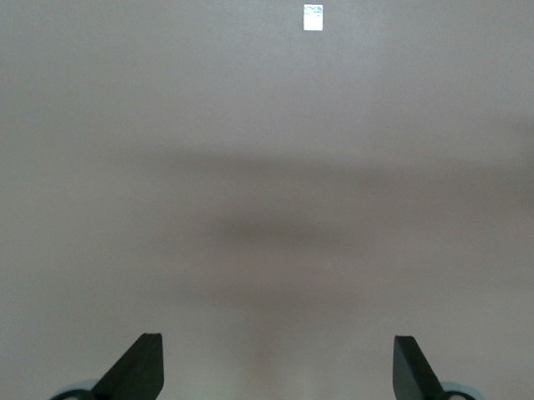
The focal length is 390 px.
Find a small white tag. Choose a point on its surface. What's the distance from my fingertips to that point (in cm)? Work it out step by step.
Where the fingertips would meet: at (279, 343), depth ≈ 16.4 cm
Small white tag: at (314, 17), depth ≈ 49.6 cm
Forward = object depth − fingertip depth = 49.6 − 16.4 = 33.2 cm
Right of the fingertips ≈ 2.2 cm
Down from the fingertips ≈ -28.8 cm
Distance = √(forward² + right² + down²) = √(33.2² + 2.2² + (-28.8)²) = 44.0 cm
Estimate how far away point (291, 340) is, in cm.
63.6
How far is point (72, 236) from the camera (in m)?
0.575
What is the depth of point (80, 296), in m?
0.605
